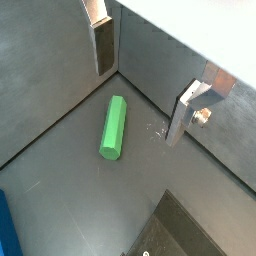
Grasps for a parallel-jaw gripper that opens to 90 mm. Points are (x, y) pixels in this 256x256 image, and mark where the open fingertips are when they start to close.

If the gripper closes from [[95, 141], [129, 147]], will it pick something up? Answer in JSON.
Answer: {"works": true}

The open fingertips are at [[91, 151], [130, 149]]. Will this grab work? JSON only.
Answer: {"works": true}

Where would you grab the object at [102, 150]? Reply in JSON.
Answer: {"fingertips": [[101, 128], [128, 132]]}

